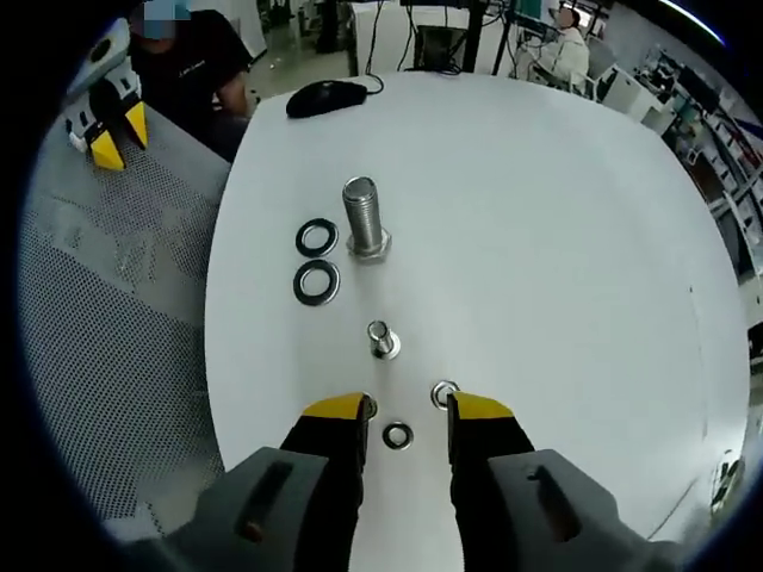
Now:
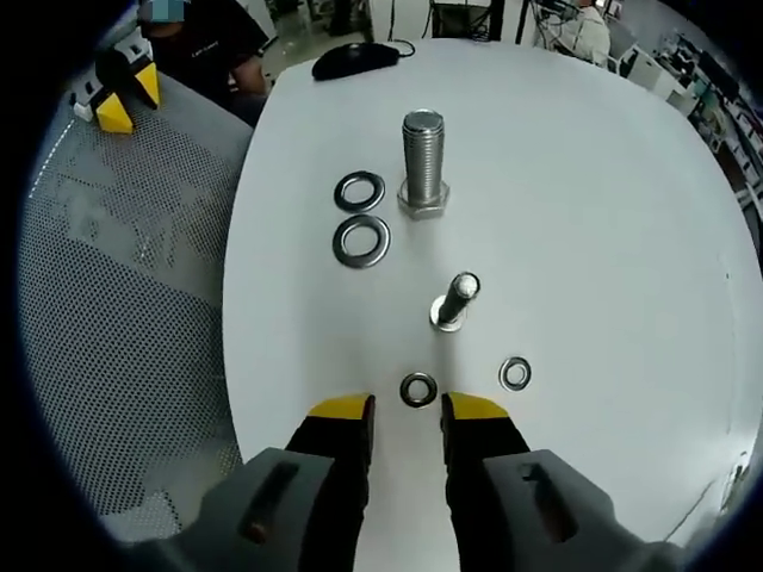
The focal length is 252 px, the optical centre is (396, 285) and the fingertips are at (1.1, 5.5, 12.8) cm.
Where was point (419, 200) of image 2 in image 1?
[364, 249]
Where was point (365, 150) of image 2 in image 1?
[325, 197]
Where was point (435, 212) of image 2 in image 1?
[378, 259]
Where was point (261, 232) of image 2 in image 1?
[236, 268]
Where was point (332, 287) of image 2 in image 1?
[293, 321]
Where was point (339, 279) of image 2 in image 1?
[299, 314]
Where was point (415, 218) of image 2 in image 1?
[362, 263]
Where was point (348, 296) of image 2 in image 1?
[306, 329]
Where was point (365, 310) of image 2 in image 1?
[320, 341]
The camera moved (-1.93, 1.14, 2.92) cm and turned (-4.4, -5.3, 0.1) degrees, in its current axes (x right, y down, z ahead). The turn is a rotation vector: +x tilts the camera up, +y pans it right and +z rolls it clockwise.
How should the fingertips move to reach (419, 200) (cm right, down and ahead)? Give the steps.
Same point in image 1: (364, 249)
Lens distortion: small
Corrected for the turn = (364, 249) rotated by (4.4, 5.3, -0.1) degrees = (387, 229)
Disparity in x = 387 - 419 = -32 px
Pixels from centre = 387 - 396 = -9 px
Depth = (focal length × move right - pixels from centre × move ahead) / disparity = (252 × (-1.93) - (-9) × 2.92) / (-32) = (-486.36 - (-26.28)) / (-32) = -460.08 / (-32) = 14.4 cm
Right of the camera ≈ 1.4 cm
Down from the camera ≈ -5.1 cm
Offset = (right, down, depth) - fingertips = (1.4, -5.1, 14.4) - (1.1, 5.5, 12.8) = (0.3, -10.6, 1.6) cm
Between the fingers? no
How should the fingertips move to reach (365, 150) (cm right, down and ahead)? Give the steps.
Same point in image 1: (325, 197)
Lens distortion: too large to triangulate
Depth ≈ 17.7 cm
Right of the camera ≈ -2.4 cm
Down from the camera ≈ -10.6 cm
Offset = (right, down, depth) - fingertips = (-2.4, -10.6, 17.7) - (1.1, 5.5, 12.8) = (-3.5, -16.1, 4.9) cm
Between the fingers? no
